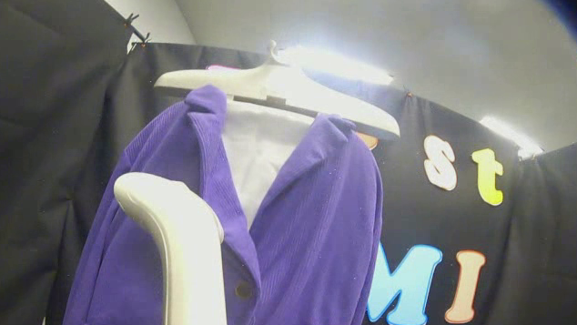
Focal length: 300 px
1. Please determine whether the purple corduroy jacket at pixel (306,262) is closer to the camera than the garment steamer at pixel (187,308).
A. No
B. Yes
A.
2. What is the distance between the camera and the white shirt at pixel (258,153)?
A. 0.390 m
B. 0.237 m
A.
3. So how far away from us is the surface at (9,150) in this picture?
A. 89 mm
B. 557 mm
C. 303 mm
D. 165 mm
B.
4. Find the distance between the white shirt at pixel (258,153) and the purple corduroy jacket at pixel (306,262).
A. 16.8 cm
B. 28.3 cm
A.
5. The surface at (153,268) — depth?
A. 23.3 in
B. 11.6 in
B.
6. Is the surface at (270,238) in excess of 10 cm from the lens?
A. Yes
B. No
A.
